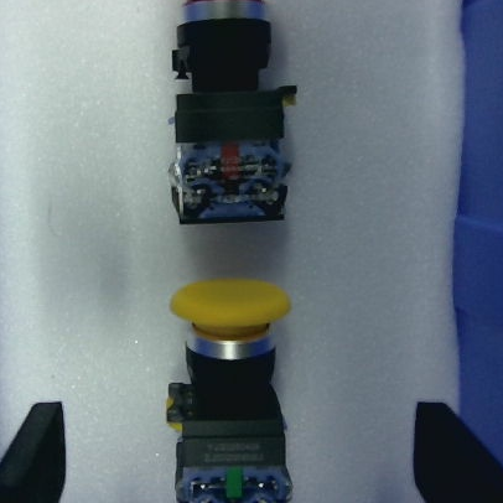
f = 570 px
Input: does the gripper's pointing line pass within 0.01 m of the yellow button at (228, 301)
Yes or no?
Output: no
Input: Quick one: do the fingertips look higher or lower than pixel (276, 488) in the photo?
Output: In the photo, the fingertips appear higher than pixel (276, 488).
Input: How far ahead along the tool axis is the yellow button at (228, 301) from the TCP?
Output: The yellow button at (228, 301) is 0.027 m ahead.
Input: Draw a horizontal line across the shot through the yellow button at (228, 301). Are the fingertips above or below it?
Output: In the shot, the fingertips are below the yellow button at (228, 301).
